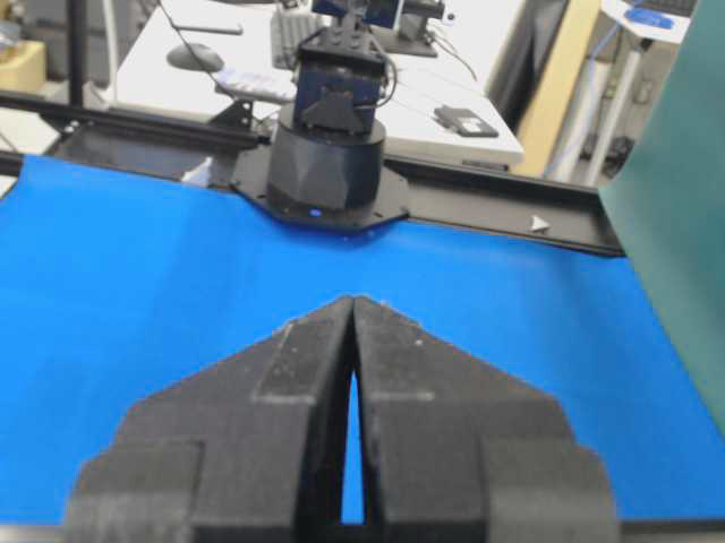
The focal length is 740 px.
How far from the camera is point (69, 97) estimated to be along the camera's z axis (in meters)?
0.924

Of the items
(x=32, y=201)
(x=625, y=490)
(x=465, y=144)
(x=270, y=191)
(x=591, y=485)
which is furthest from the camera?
(x=465, y=144)

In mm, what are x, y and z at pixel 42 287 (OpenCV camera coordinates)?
(-258, 5, 603)

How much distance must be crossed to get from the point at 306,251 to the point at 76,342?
0.830 ft

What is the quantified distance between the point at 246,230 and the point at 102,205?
14.3 cm

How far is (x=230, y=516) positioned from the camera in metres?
0.078

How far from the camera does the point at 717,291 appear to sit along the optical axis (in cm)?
66.1

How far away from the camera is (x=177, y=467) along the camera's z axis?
0.078m

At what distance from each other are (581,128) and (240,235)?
7.309 feet

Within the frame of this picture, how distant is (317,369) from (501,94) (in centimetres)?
267.7

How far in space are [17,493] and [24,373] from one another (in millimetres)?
107

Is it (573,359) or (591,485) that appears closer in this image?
(591,485)

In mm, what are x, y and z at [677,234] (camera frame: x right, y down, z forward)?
(331, -49, 760)

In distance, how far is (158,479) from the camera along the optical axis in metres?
0.078

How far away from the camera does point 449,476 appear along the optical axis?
78 mm

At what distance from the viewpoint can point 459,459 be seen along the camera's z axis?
3.08 inches

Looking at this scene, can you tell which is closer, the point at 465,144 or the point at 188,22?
the point at 465,144

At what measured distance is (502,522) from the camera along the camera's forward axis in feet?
0.255

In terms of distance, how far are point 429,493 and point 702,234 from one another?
716 millimetres

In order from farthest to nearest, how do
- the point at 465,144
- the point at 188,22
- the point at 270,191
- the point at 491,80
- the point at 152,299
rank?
the point at 491,80 > the point at 188,22 > the point at 465,144 > the point at 270,191 > the point at 152,299

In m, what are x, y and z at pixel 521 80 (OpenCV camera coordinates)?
(0.580, -0.712, 2.599)

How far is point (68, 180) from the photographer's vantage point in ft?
2.471

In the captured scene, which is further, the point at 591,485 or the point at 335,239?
the point at 335,239
